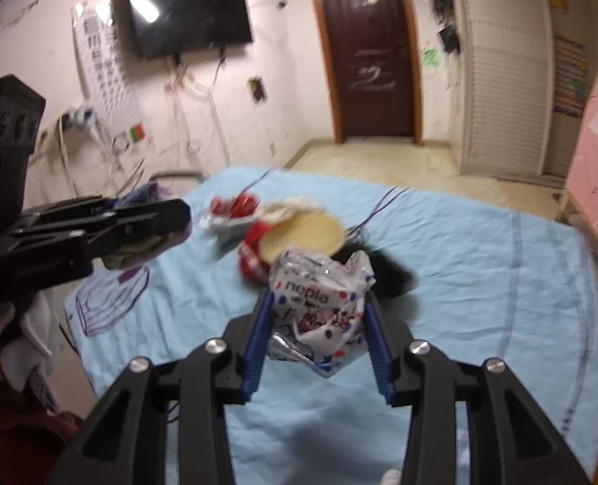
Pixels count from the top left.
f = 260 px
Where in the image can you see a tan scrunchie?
I can't see the tan scrunchie here.
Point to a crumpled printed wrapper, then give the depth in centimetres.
(319, 304), 10.5 centimetres
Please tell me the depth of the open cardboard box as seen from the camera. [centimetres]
This image doesn't seem to have an open cardboard box in it.
